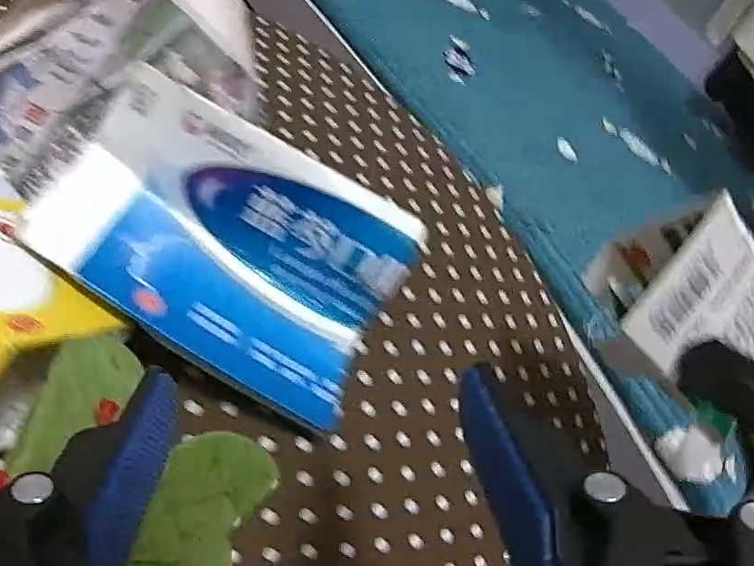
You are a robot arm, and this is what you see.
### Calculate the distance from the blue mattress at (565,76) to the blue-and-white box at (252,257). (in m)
1.085

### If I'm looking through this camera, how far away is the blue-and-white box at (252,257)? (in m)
0.190

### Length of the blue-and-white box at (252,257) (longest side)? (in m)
0.118

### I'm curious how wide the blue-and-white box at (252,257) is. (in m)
0.073

